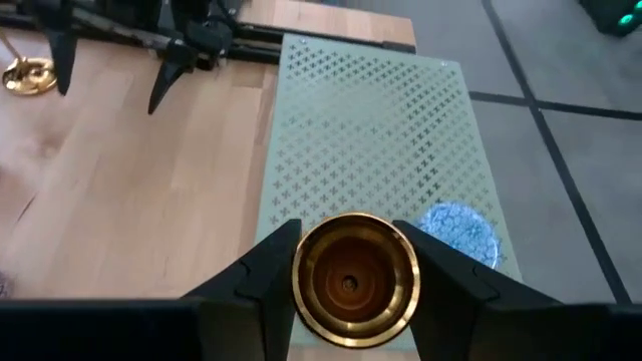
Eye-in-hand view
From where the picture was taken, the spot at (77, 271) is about thirty-four centimetres away.
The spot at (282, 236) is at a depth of nine centimetres.
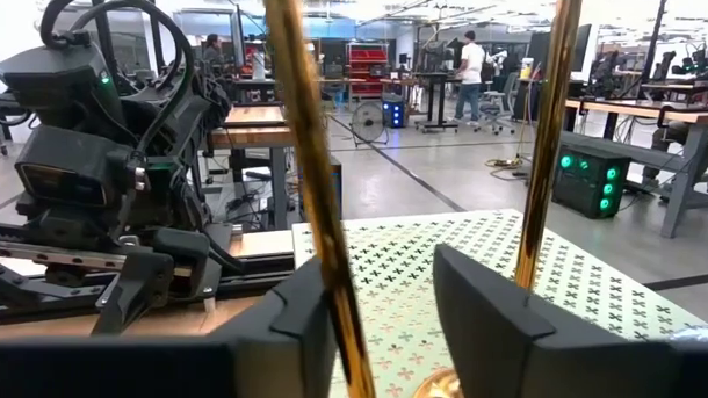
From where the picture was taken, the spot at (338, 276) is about seven centimetres away.
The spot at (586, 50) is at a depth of three hundred fifty-one centimetres.
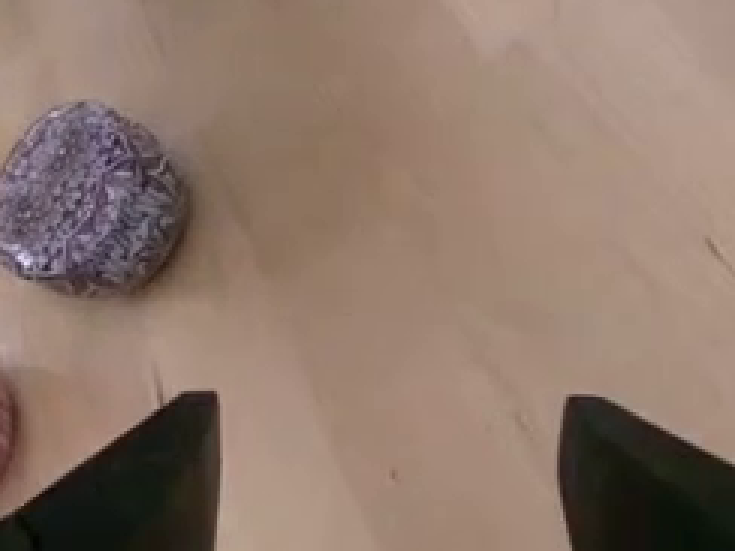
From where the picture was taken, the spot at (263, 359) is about thirty centimetres away.
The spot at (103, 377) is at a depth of thirty-three centimetres.
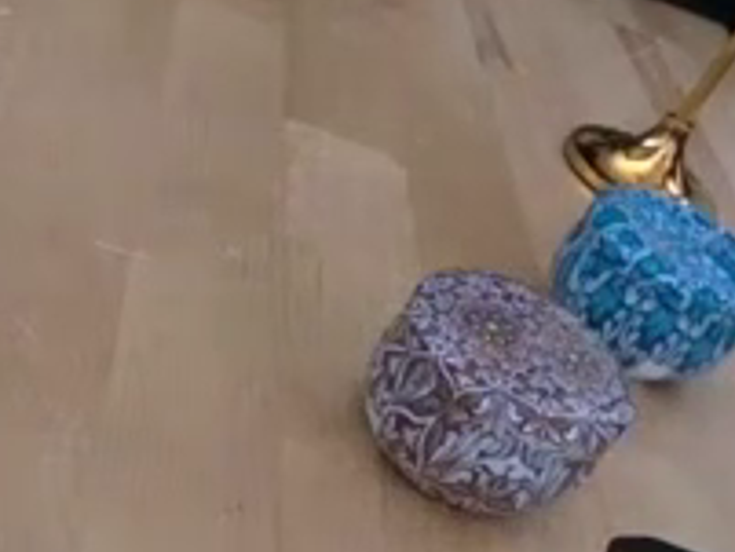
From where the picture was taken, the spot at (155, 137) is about forty centimetres away.
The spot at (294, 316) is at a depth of thirty-six centimetres.
